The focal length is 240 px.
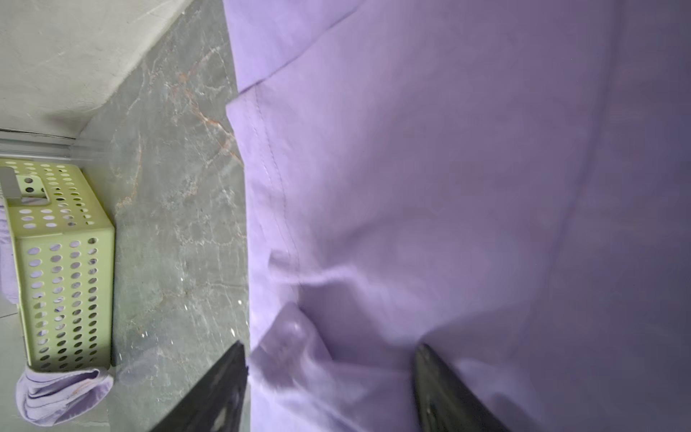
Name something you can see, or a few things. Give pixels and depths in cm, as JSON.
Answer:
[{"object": "pale green perforated basket", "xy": [63, 231], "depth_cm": 27.4}]

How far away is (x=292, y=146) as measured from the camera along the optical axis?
11.8 centimetres

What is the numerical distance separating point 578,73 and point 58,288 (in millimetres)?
473

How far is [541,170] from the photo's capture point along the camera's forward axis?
0.240ft

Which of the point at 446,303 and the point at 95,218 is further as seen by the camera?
the point at 95,218

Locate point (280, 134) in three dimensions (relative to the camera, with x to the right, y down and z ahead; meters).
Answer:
(-0.025, -0.038, 0.120)

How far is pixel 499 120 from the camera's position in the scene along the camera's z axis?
0.255 feet

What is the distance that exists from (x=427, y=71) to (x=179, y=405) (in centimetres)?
12.5

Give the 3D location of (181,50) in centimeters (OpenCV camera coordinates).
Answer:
(-11.2, -11.8, 18.3)

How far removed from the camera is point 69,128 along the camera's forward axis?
41.9cm

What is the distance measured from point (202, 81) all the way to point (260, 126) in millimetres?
83

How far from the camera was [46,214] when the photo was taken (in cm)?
28.4

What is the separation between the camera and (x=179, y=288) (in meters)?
0.225

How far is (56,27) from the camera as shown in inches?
8.53

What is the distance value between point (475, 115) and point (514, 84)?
1.2cm

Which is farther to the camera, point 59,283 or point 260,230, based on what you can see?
point 59,283

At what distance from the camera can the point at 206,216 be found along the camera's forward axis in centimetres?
18.5

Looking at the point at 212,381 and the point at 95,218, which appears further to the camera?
the point at 95,218
